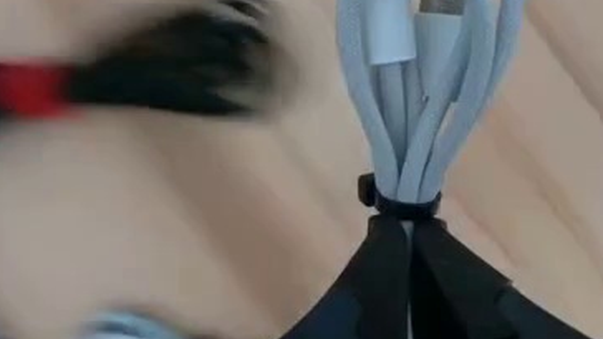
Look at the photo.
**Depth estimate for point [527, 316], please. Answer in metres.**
0.064 metres

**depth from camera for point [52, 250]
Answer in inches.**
9.6 inches

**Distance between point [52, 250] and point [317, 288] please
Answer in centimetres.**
11.8 centimetres

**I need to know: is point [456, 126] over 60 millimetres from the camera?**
yep

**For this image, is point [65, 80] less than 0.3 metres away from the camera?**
yep

